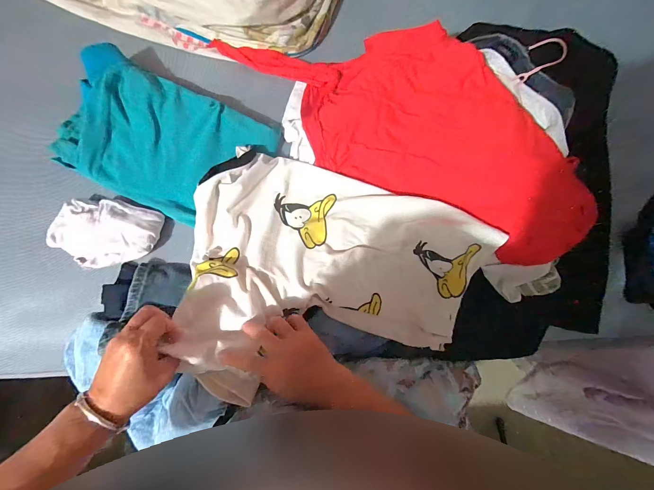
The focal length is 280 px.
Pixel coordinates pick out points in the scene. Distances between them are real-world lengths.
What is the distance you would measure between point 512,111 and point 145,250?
22.44 inches

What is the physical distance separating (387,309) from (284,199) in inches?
9.88

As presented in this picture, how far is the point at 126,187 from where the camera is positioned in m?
0.45

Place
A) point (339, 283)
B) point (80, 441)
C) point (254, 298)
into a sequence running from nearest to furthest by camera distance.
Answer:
point (80, 441) → point (254, 298) → point (339, 283)

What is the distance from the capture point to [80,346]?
1.338ft

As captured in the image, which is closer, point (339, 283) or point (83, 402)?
point (83, 402)

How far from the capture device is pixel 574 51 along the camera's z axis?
0.53 m

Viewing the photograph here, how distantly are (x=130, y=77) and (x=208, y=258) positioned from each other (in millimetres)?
321

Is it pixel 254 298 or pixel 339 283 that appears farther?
pixel 339 283

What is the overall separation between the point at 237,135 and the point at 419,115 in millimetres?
297

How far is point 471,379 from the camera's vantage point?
0.52m

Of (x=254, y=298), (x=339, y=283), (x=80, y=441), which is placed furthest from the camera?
(x=339, y=283)

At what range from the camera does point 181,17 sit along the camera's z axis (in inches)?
19.56

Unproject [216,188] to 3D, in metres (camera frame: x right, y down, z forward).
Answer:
(-0.170, -0.086, 0.433)

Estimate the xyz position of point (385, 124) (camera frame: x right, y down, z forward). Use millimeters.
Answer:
(93, -192, 449)

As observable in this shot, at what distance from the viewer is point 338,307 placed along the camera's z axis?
1.465 ft

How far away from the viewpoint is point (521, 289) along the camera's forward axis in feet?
1.54

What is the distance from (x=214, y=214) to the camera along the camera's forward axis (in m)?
0.44

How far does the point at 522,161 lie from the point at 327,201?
0.931ft

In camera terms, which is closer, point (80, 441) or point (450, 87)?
point (80, 441)

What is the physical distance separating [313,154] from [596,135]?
1.824ft

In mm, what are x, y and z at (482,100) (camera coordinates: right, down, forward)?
(222, -206, 401)

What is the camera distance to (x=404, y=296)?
0.47m
